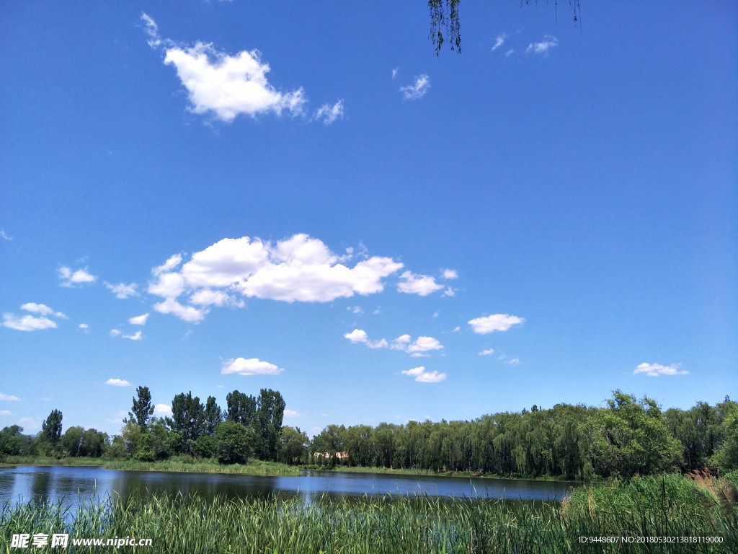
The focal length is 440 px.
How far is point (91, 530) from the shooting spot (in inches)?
320

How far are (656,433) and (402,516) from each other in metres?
42.5

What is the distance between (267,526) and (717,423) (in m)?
63.3

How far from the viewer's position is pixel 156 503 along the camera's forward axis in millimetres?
10336

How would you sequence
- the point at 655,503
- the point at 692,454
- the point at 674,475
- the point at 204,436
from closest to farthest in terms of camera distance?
1. the point at 655,503
2. the point at 674,475
3. the point at 692,454
4. the point at 204,436

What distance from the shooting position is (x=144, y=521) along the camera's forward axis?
8.63 metres

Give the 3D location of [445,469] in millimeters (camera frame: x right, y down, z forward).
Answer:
(12827, 32522, 75062)

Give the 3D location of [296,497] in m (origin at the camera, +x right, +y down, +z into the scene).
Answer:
(-1.79, 5.43, 10.98)

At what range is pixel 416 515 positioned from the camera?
8781 millimetres

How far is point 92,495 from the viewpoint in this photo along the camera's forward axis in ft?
83.9

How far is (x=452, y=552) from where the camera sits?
23.5 feet

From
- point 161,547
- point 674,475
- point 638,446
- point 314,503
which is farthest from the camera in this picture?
point 638,446

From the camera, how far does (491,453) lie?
66938 mm

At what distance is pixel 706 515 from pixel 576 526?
2137 mm

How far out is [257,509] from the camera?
9836mm

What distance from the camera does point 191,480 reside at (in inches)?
1847

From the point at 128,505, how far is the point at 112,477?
155ft

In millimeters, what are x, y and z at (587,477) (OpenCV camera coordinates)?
(25401, 23386, 51844)

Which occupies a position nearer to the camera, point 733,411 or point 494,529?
point 494,529

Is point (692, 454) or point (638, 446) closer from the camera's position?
point (638, 446)

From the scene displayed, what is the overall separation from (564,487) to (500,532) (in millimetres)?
48260

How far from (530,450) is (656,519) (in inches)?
2354

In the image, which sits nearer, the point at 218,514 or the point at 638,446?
the point at 218,514
